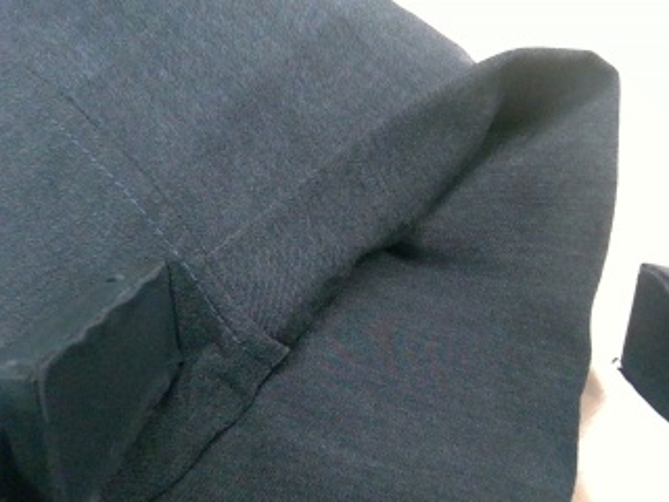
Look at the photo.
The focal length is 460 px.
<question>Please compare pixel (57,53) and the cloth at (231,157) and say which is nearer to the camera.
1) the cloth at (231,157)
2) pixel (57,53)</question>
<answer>1</answer>
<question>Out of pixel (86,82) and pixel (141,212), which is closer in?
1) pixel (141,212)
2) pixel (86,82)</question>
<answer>1</answer>
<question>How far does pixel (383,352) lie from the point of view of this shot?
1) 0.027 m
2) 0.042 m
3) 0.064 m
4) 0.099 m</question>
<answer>4</answer>
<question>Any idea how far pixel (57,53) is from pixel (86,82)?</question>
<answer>0.018 m</answer>
